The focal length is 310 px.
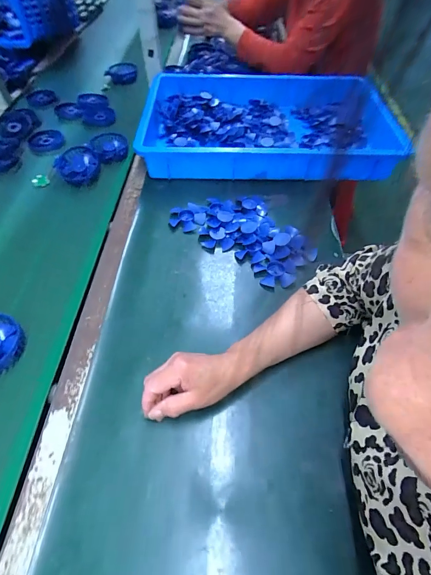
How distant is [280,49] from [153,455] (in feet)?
3.47

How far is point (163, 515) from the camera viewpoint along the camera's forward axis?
34.1 centimetres

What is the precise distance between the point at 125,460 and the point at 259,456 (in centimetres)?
15.9

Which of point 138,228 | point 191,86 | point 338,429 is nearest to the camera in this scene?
point 338,429

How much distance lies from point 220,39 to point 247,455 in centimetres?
114.7

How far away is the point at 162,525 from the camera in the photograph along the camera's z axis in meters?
0.34

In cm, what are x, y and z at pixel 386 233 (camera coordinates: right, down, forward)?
(64.6, -20.4, 118.1)

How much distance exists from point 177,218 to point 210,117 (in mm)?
329

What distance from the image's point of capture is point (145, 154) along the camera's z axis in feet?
2.07

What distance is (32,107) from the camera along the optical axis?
2.789 feet

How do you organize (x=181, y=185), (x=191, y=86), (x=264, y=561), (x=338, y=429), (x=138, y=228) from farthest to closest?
(x=191, y=86), (x=181, y=185), (x=138, y=228), (x=338, y=429), (x=264, y=561)

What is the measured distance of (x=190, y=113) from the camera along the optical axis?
76.8cm

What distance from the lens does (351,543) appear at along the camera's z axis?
323 mm

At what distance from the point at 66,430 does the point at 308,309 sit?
346 millimetres

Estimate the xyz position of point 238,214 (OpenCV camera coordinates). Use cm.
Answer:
(4.5, -14.1, 60.6)

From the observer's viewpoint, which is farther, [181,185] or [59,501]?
[181,185]

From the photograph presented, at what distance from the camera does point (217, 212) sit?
0.62m

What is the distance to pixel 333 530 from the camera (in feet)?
1.09

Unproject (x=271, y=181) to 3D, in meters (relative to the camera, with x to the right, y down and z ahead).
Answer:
(0.120, -0.228, 0.678)

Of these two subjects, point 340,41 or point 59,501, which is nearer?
point 59,501

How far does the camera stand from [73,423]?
1.288 feet

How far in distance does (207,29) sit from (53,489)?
1174mm
